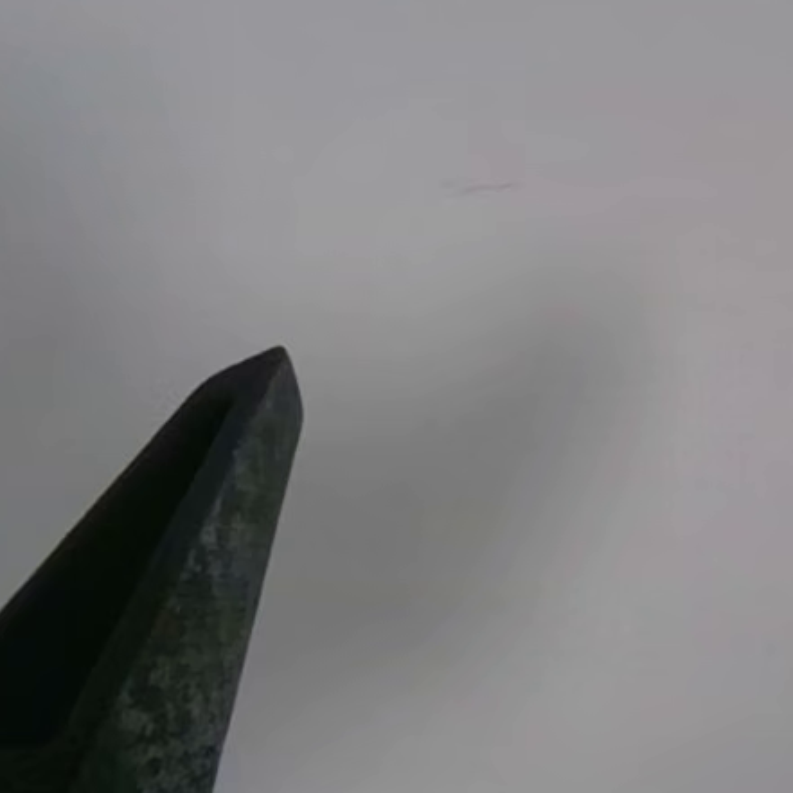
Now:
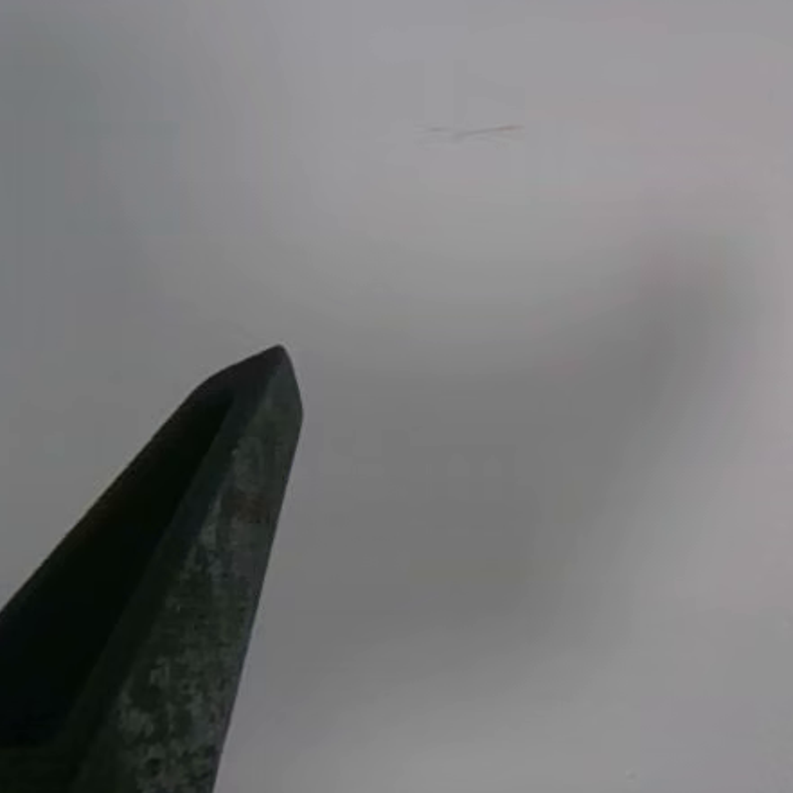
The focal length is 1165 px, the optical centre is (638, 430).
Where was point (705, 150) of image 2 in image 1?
[670, 212]
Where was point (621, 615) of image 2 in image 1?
[600, 628]
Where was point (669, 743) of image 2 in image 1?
[646, 746]
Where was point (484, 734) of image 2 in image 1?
[474, 741]
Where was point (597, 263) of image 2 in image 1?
[575, 311]
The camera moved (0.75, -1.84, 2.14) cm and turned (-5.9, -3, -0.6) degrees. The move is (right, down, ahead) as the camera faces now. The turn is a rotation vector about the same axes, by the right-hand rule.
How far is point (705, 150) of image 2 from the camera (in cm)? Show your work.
In image 1: (670, 212)
Lens distortion: small
With the camera's turn undone = (670, 212) rotated by (5.9, 3, 0.6) degrees = (736, 85)
Parallax in y = 85 - 150 = -65 px
Pixels from centre = 85 - 430 = -345 px
Depth = (focal length * move down - pixels from centre * move ahead) / parallax = (1165 * (-1.84) - (-345) * 2.14) / (-65) = (-2143.6 - (-738.3)) / (-65) = -1405.3 / (-65) = 21.6 cm
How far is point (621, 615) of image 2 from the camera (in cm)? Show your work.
In image 1: (600, 628)
Lens distortion: small
With the camera's turn undone = (600, 628) rotated by (5.9, 3, 0.6) degrees = (660, 506)
Parallax in y = 506 - 615 = -109 px
Pixels from centre = 506 - 430 = 76 px
Depth = (focal length * move down - pixels from centre * move ahead) / parallax = (1165 * (-1.84) - 76 * 2.14) / (-109) = (-2143.6 - 162.64) / (-109) = -2306.24 / (-109) = 21.2 cm
